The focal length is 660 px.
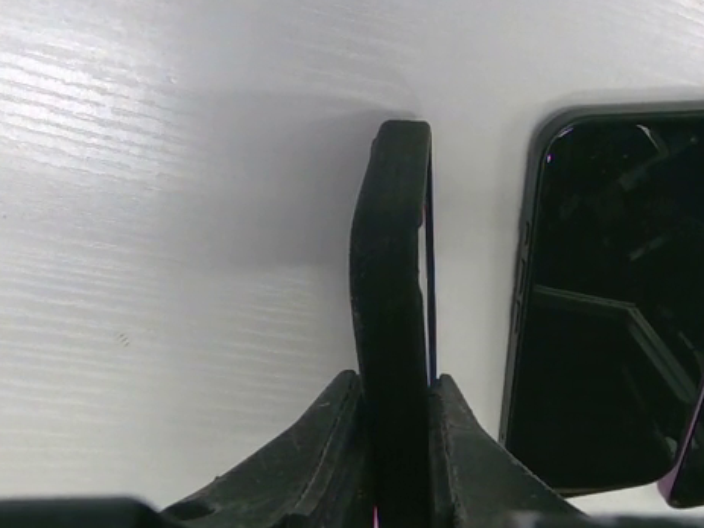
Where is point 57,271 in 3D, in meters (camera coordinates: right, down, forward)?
(-0.073, 0.002, 0.173)

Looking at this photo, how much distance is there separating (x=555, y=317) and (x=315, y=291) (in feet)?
0.232

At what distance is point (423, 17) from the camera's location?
153 mm

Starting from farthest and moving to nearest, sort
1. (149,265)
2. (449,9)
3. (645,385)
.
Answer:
(645,385) > (149,265) > (449,9)

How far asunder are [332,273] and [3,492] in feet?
0.398

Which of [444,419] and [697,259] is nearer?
[444,419]

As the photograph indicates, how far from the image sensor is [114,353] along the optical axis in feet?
0.612

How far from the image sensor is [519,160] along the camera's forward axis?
173mm

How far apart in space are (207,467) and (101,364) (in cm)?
4.9

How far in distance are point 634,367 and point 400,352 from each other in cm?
13.0

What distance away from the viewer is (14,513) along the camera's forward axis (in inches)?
1.38

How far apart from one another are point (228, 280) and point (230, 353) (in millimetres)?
24

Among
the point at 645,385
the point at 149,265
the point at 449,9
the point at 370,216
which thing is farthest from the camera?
the point at 645,385

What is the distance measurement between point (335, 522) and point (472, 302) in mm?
120

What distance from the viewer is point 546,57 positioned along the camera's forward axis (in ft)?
0.527

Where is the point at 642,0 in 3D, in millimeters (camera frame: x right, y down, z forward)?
(70, -64, 156)

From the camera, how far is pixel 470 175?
173mm

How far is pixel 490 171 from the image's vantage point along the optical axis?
173 mm

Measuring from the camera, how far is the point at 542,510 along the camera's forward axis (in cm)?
7.3

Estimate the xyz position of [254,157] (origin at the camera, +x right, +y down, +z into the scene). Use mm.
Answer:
(-23, -25, 164)

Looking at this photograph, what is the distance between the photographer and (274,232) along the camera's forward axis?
17.4cm

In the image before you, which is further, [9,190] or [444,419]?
[9,190]
